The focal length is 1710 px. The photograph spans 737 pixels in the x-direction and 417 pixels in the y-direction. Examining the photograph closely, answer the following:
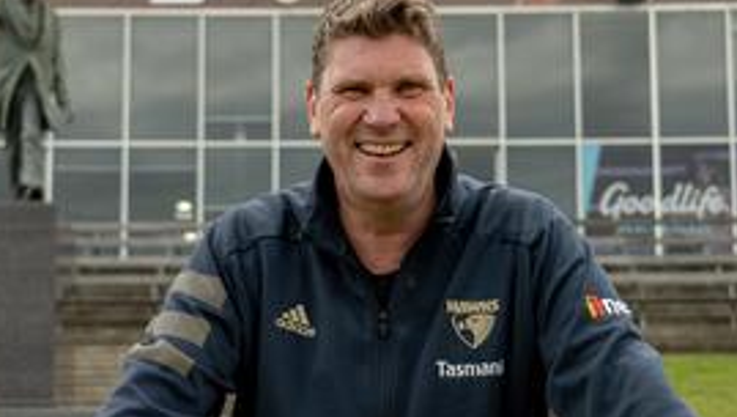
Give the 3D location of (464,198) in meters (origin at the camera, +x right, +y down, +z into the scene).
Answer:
(0.17, -0.02, 3.04)

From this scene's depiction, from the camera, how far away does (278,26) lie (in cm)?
3062

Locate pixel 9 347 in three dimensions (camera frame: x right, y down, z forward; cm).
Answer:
(-371, 143, 1763)

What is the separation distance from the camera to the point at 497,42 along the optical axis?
30528mm

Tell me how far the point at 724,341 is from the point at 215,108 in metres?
11.9

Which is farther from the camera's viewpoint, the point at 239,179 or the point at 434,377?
the point at 239,179

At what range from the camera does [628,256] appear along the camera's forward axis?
27204mm

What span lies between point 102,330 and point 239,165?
8.44 metres

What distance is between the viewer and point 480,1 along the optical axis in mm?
30638

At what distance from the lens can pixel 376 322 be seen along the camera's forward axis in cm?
292

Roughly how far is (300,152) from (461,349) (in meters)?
27.6

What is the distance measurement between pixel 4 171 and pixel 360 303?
27.6 m

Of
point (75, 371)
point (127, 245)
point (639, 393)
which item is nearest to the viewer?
point (639, 393)

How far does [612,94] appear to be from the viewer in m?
30.3

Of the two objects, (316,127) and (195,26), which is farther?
(195,26)

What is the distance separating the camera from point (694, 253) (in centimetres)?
2851

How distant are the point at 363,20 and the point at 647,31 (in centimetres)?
2809

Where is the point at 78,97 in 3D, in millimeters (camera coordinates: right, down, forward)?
(-5216, -1987, 30414)

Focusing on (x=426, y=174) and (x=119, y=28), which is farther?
(x=119, y=28)

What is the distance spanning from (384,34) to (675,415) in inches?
30.5

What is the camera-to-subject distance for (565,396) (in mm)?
2866

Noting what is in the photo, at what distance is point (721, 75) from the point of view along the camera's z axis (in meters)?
30.2

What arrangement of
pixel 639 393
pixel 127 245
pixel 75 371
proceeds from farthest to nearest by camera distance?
pixel 127 245, pixel 75 371, pixel 639 393
